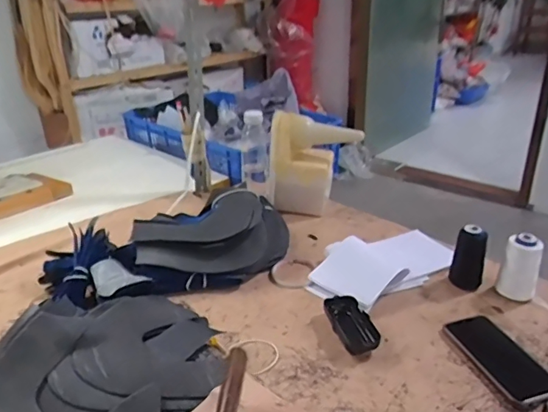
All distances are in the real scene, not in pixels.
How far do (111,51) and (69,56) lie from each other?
201mm

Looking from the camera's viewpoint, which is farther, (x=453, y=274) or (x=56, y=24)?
(x=56, y=24)

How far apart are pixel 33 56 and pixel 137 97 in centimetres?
48.2

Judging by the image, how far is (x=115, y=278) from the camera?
739mm

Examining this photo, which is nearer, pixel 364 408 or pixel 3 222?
pixel 364 408

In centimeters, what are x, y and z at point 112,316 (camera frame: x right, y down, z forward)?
(-21.2, 14.4, 63.6)

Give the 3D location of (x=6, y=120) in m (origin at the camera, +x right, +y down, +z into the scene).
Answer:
(-1.257, -0.402, 2.274)

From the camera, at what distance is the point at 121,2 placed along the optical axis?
91.90 inches

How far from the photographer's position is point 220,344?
26.54 inches

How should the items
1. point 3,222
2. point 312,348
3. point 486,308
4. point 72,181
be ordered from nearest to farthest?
point 312,348, point 486,308, point 3,222, point 72,181

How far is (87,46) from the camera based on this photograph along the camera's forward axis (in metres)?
2.169

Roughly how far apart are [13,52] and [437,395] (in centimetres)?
224.3

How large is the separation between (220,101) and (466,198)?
5.693ft

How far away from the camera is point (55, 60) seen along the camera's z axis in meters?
2.126

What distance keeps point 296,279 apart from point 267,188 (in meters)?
0.280

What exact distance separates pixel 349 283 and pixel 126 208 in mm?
521

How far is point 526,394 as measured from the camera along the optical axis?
1.908 ft

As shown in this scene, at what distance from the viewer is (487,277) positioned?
2.770 ft

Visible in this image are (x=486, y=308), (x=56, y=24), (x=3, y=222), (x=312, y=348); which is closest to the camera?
(x=312, y=348)

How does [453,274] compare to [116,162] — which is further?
[116,162]

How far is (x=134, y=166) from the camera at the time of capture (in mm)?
1196

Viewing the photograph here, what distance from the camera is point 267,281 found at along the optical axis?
0.820 m

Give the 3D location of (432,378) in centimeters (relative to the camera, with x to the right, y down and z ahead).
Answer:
(20.5, 22.4, 62.8)
